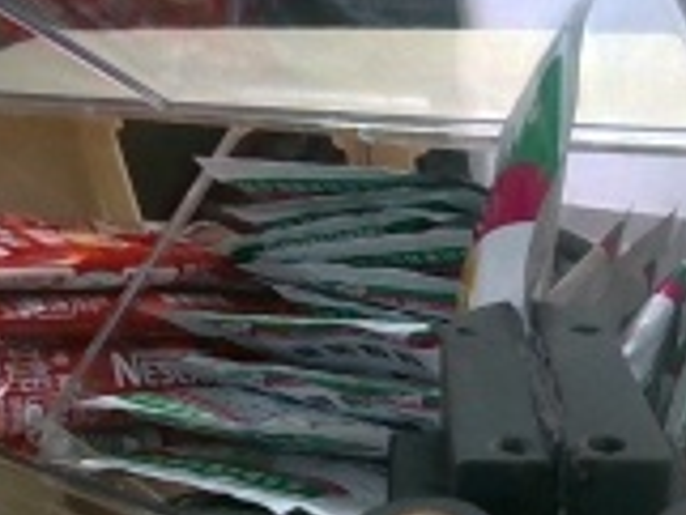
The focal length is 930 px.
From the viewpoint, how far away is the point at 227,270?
0.739ft

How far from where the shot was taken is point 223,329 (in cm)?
21.2

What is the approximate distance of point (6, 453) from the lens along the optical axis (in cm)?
19.5

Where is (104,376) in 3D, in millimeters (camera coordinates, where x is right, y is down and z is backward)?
(-52, 27, -210)

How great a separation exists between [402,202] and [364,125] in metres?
0.018

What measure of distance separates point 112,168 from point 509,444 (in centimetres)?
29.6

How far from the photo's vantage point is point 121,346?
0.704 ft

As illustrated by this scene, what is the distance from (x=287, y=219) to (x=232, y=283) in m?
0.022

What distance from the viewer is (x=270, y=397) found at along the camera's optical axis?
0.632 feet

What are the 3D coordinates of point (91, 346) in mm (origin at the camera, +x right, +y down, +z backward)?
(-53, 20, -205)

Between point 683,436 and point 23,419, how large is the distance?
13.2 centimetres

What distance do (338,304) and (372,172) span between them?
0.031 meters

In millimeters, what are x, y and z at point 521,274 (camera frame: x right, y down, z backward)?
(24, 2, -121)

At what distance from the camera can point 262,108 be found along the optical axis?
0.725 feet

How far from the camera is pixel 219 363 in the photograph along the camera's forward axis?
8.05 inches

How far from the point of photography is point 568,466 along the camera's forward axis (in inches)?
2.99

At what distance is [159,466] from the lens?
186 millimetres

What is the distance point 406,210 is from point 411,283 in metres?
0.016
